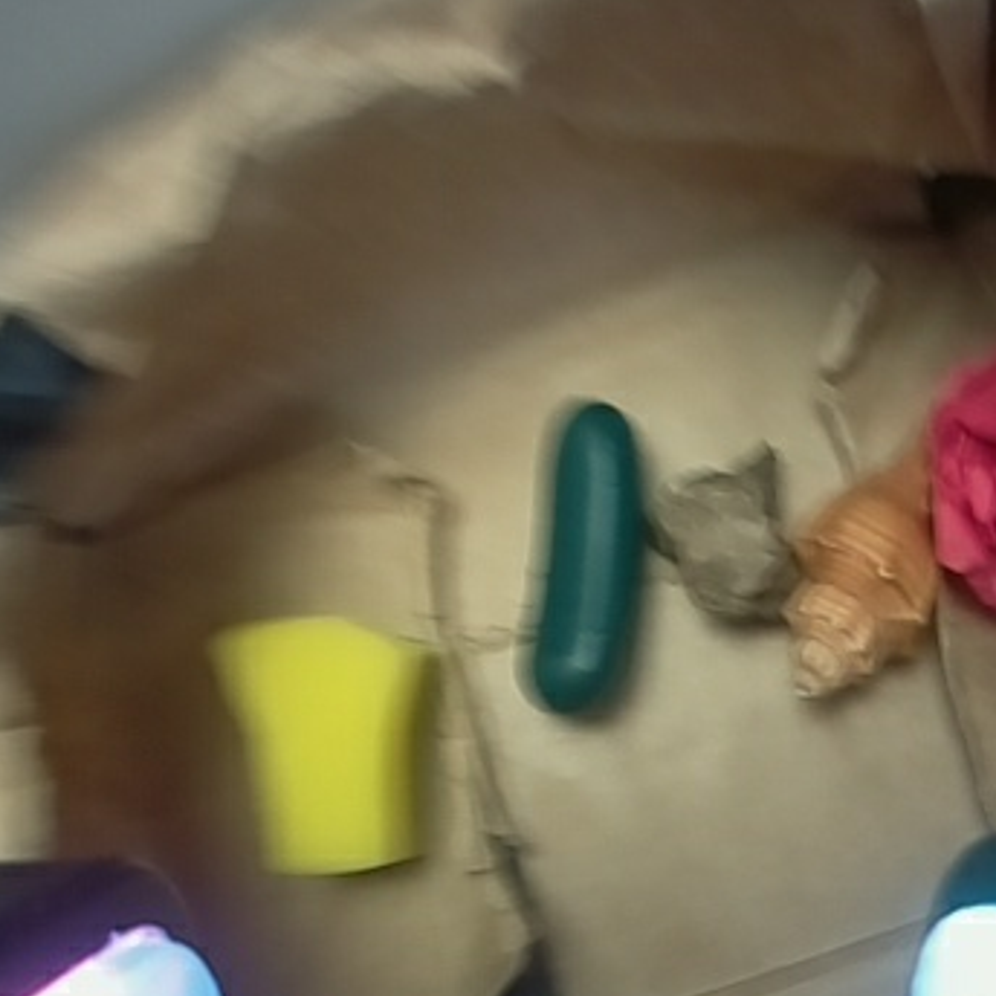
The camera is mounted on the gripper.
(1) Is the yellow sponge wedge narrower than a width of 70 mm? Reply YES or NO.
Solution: YES
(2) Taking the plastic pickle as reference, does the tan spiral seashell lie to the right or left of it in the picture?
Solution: right
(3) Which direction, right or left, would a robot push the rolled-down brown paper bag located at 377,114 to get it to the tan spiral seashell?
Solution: right
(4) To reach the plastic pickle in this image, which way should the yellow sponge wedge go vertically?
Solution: up
